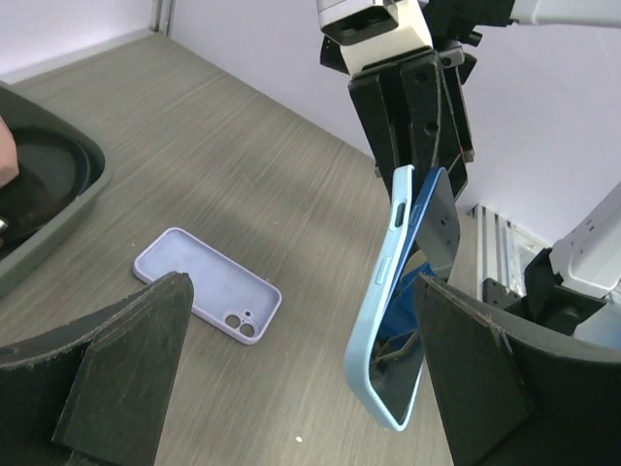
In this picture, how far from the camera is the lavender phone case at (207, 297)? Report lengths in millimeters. 399
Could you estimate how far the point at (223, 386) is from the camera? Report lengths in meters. 0.351
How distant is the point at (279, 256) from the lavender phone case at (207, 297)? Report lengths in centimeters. 11.2
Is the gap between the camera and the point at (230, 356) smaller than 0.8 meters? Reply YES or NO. YES
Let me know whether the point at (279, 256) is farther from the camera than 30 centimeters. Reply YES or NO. YES
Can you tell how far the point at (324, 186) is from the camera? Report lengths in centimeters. 60.7
